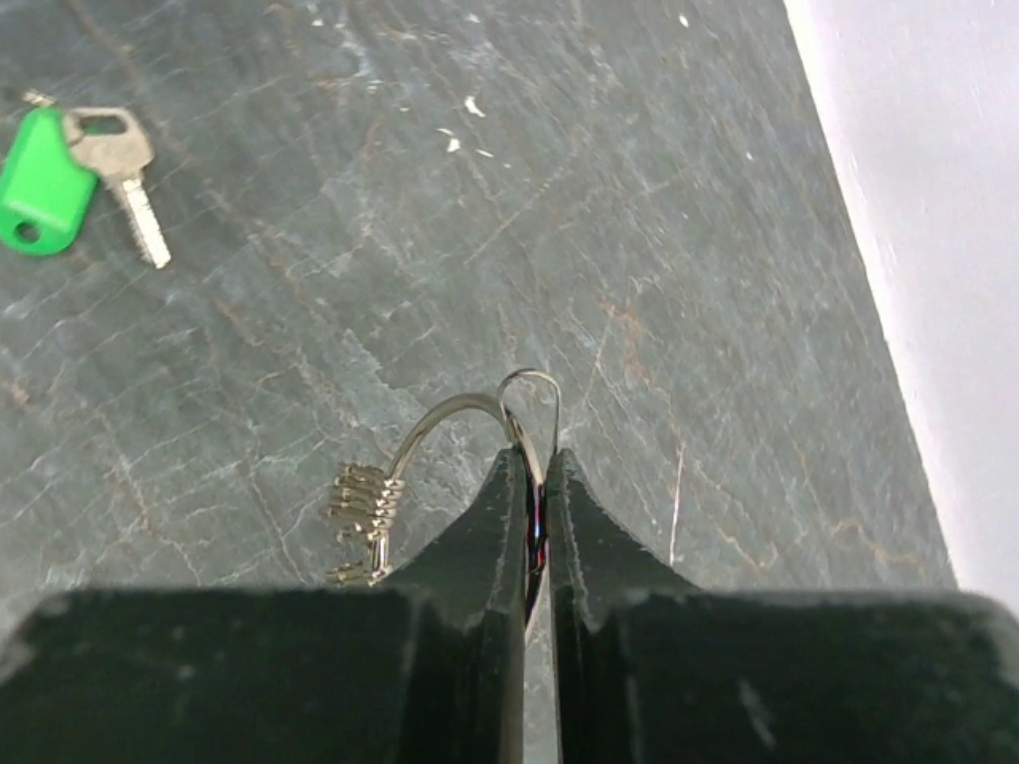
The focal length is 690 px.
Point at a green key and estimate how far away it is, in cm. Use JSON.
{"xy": [45, 183], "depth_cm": 20.5}
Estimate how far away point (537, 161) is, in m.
0.34
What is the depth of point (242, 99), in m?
0.25
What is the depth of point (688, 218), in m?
0.42
